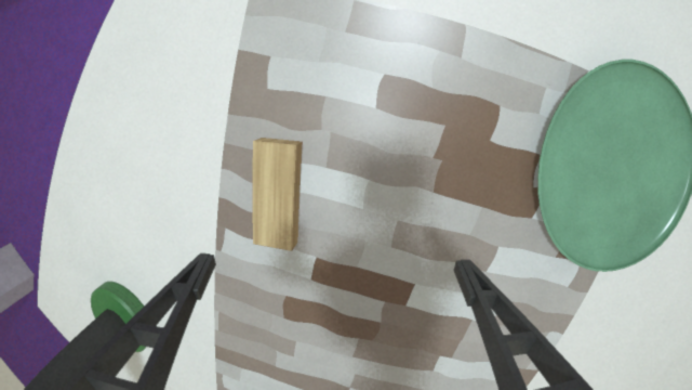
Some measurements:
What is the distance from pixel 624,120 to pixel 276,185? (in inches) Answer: 10.2 inches
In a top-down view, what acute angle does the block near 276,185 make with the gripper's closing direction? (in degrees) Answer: 87 degrees
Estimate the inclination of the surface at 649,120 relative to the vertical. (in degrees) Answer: 90 degrees
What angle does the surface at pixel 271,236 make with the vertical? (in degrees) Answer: 90 degrees
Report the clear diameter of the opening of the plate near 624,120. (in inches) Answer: 6.3 inches
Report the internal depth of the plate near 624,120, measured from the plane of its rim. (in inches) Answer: 0.4 inches
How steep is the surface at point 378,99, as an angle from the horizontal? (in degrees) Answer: 0 degrees
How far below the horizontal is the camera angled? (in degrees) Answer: 70 degrees
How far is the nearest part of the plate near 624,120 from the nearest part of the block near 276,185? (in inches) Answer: 6.4 inches
